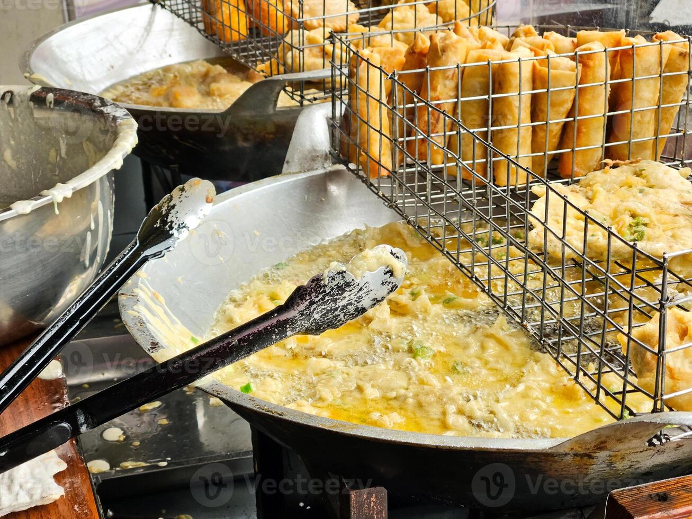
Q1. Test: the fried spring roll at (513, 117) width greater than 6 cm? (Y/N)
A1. N.

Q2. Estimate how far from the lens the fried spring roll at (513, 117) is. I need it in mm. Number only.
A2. 1101

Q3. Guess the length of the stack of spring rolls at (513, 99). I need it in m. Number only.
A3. 0.335

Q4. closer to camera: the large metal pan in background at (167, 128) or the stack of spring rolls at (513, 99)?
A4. stack of spring rolls

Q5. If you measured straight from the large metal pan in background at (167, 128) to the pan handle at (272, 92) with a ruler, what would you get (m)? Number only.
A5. 0.141

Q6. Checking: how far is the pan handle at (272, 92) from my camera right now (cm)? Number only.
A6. 125.0

